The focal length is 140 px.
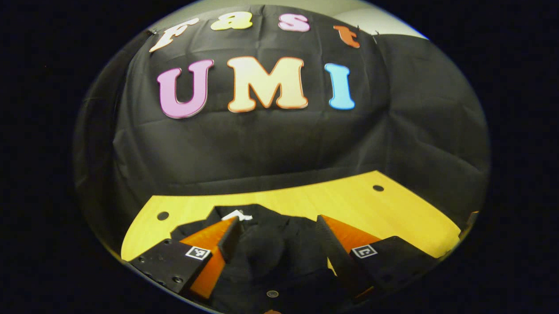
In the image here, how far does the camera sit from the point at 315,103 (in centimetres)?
55.6

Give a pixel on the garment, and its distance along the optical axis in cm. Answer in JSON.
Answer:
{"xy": [271, 245], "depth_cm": 24.1}

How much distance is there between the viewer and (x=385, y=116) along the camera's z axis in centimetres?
54.6

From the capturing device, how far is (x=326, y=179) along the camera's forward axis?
2.295ft

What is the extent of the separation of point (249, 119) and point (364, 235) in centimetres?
54.8

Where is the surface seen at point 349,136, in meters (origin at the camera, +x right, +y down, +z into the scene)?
(0.339, -0.112, 0.612)

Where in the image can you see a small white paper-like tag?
(237, 214)

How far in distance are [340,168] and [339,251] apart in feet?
2.166

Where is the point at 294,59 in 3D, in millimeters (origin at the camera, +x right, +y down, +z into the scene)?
(65, -487, 474)

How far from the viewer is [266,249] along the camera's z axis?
232 mm

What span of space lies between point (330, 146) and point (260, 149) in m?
0.325

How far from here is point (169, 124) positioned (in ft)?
1.549

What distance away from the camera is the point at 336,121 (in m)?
0.588

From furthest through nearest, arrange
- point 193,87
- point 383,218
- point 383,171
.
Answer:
1. point 383,171
2. point 193,87
3. point 383,218

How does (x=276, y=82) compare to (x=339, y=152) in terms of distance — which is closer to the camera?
(x=276, y=82)

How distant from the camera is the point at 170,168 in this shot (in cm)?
53.2

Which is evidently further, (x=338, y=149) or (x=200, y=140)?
(x=338, y=149)

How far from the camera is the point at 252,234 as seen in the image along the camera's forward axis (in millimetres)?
278

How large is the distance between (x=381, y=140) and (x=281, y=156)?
1.699 feet
